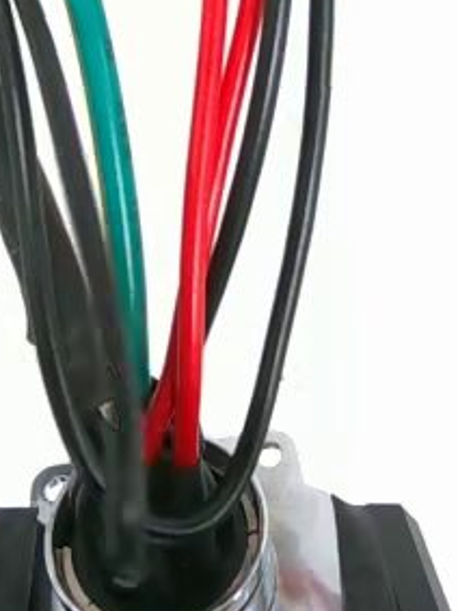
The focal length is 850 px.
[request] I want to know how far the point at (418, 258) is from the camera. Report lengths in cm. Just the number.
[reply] 15.5
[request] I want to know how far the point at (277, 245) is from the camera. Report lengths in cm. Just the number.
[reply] 15.5
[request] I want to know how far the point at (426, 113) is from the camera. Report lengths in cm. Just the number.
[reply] 14.1
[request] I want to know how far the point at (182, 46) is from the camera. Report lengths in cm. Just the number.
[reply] 13.7
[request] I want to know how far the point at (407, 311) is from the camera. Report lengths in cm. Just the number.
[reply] 16.1
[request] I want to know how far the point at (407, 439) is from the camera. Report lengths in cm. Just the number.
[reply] 17.5
